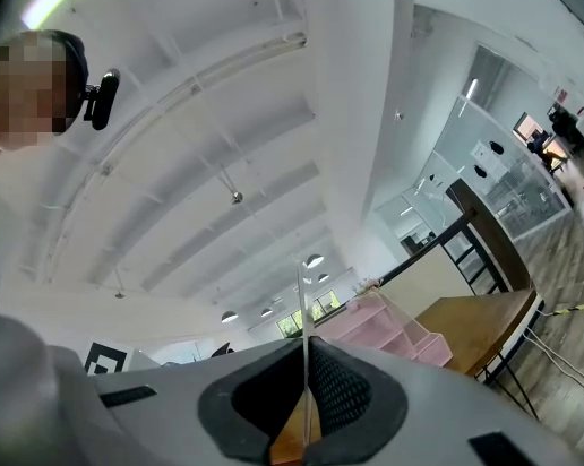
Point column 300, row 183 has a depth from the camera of 12 feet.
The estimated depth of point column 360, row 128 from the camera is 6 feet.
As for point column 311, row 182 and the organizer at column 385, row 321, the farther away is point column 311, row 182.
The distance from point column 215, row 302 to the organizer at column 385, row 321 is 21 feet.
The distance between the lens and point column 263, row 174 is 11 feet.
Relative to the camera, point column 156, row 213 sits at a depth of 8 feet.
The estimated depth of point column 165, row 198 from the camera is 8 feet.
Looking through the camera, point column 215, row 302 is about 18 feet away.
